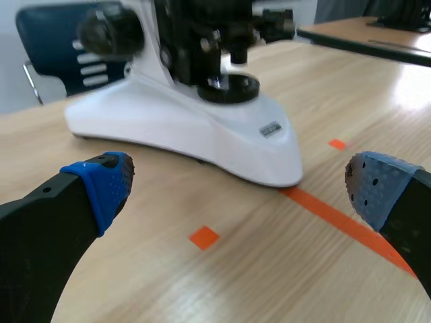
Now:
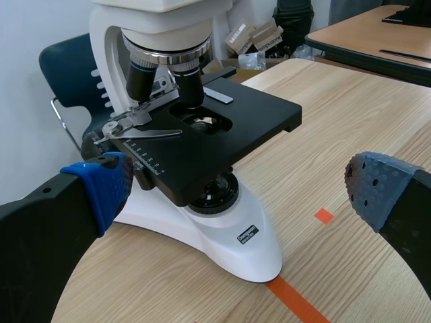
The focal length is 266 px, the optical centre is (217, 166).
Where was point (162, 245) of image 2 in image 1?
[160, 161]
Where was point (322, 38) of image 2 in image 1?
[312, 30]
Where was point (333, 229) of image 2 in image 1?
[348, 153]
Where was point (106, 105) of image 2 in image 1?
[84, 82]
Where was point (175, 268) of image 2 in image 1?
[177, 180]
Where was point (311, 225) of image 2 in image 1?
[325, 150]
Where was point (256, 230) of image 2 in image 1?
[280, 127]
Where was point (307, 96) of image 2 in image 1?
[306, 64]
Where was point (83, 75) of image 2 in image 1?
[63, 43]
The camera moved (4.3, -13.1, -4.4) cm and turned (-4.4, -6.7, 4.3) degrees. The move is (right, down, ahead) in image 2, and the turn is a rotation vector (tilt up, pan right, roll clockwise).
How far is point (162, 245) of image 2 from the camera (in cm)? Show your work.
Same point in image 1: (160, 161)
Lens distortion: small
With the camera's turn undone = (160, 161) rotated by (4.4, 6.7, -4.3) degrees = (191, 144)
Disparity in y = 144 - 245 = -101 px
Pixels from centre = 144 - 166 = -22 px
Depth = (focal length * move down - pixels from centre * move ahead) / disparity = (266 * (-13.1) - (-22) * (-4.4)) / (-101) = (-3484.6 - 96.8) / (-101) = -3581.4 / (-101) = 35.5 cm
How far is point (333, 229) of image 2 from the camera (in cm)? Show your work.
Same point in image 1: (348, 153)
Lens distortion: small
With the camera's turn undone = (348, 153) rotated by (4.4, 6.7, -4.3) degrees = (388, 119)
Disparity in y = 119 - 229 = -110 px
Pixels from centre = 119 - 166 = -47 px
Depth = (focal length * move down - pixels from centre * move ahead) / disparity = (266 * (-13.1) - (-47) * (-4.4)) / (-110) = (-3484.6 - 206.8) / (-110) = -3691.4 / (-110) = 33.6 cm
